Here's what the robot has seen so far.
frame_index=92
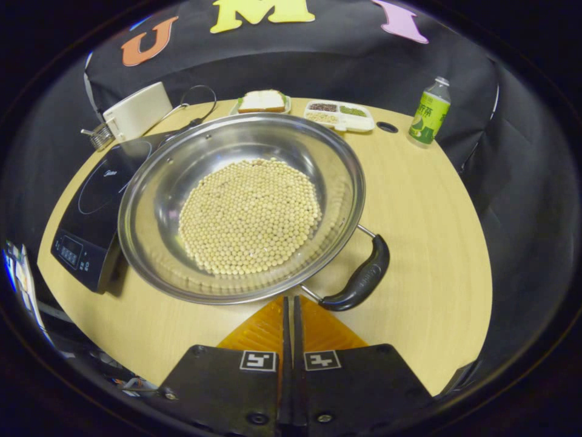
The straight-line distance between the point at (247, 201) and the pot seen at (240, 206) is 1.0 cm.
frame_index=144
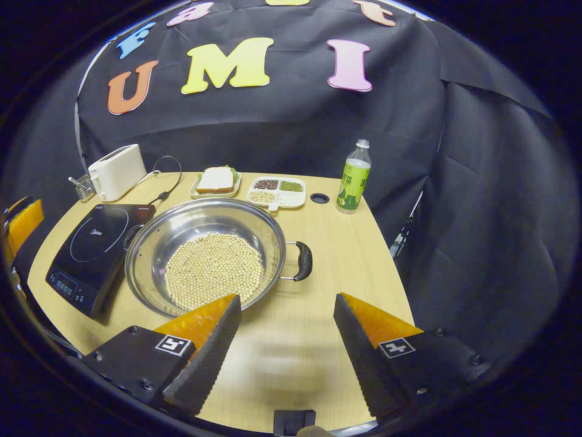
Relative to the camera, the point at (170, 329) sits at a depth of 7.8 cm.
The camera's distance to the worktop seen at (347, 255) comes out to 38.6 cm.
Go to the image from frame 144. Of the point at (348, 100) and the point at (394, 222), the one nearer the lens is the point at (348, 100).
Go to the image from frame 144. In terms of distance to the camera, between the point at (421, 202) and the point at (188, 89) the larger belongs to the point at (421, 202).
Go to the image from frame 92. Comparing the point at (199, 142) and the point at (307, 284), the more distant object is the point at (199, 142).
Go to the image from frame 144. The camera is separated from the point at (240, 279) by 32.2 cm.
